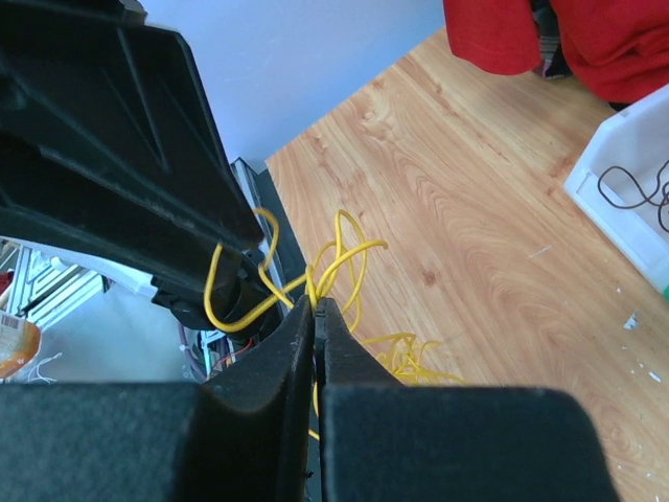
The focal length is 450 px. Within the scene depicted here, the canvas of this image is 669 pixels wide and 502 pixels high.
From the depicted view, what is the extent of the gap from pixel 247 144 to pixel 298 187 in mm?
157

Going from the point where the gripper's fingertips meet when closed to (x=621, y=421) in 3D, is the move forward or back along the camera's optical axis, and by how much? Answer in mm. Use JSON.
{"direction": "forward", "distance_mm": 166}

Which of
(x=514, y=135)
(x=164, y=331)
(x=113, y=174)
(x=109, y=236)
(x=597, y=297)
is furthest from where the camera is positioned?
(x=164, y=331)

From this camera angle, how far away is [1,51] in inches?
4.27

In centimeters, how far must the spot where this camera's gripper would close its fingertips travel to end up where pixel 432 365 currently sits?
28.6

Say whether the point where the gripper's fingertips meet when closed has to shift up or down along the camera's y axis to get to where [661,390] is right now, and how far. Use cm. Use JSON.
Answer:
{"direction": "down", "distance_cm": 7.9}

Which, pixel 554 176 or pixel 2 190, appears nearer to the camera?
pixel 2 190

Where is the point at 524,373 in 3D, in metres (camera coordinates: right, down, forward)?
(0.154, 0.099, 0.362)

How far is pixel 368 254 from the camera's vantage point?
0.505m

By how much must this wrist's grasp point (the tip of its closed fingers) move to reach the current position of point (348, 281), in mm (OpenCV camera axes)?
(21, 16, 352)

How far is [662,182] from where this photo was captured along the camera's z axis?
376 mm

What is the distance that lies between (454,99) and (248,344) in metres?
0.387

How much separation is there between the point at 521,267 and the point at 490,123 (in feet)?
0.617

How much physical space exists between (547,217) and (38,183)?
403 millimetres

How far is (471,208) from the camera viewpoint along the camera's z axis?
465 millimetres

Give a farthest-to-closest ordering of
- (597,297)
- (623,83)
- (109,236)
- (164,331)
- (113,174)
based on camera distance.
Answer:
(164,331)
(623,83)
(597,297)
(109,236)
(113,174)

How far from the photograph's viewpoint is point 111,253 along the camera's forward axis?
0.153 meters

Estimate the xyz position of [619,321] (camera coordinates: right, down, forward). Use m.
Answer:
(0.222, 0.055, 0.346)

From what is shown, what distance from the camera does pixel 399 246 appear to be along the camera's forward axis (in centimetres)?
48.9

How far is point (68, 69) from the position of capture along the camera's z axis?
0.126 meters

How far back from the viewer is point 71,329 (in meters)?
0.750

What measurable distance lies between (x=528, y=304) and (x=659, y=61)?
236 millimetres

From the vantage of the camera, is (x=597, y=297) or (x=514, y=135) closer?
(x=597, y=297)

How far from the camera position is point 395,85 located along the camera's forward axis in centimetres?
63.1

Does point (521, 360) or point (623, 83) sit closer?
point (521, 360)

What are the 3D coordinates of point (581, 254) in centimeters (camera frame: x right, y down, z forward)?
(21.4, 0.3, 38.5)

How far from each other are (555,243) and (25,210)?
396 mm
